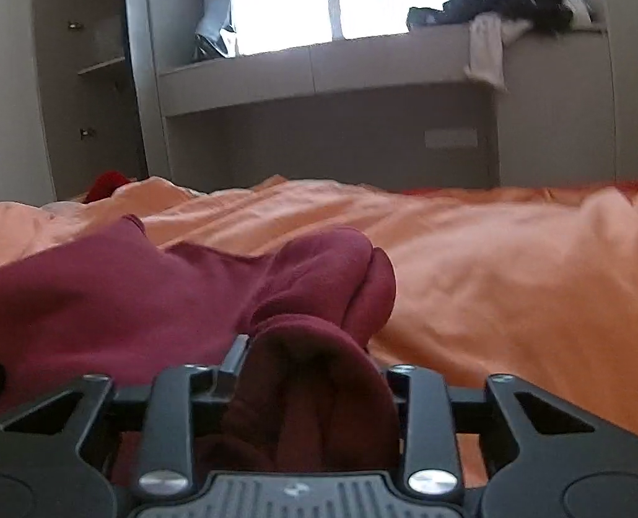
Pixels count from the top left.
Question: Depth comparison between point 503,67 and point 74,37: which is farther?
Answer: It's point 74,37.

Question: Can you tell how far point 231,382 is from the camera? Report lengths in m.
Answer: Approximately 0.10 meters.

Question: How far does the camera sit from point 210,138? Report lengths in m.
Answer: 2.21 meters.

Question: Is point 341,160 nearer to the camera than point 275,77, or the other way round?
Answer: Point 275,77 is nearer the lens.

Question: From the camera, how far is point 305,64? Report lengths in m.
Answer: I'd estimate 1.65 meters.

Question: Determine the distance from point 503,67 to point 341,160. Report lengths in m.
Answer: 1.01 meters or so.

